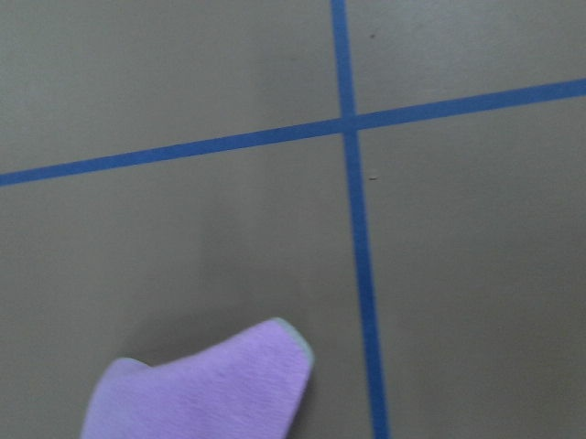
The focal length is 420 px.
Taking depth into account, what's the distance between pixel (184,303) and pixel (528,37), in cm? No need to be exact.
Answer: Estimated: 27 centimetres.
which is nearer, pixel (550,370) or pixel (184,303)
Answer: Pixel (550,370).
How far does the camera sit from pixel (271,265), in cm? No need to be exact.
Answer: Pixel (271,265) sits about 28 centimetres away.
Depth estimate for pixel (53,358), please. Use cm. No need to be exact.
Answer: Looks like 32 centimetres.
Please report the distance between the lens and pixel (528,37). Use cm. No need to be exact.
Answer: The depth is 25 centimetres.
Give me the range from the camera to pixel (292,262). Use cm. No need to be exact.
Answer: That's 27 centimetres.
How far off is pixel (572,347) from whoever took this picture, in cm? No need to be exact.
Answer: Roughly 23 centimetres.
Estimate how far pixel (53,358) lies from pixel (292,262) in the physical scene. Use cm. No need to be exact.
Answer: It's about 20 centimetres.
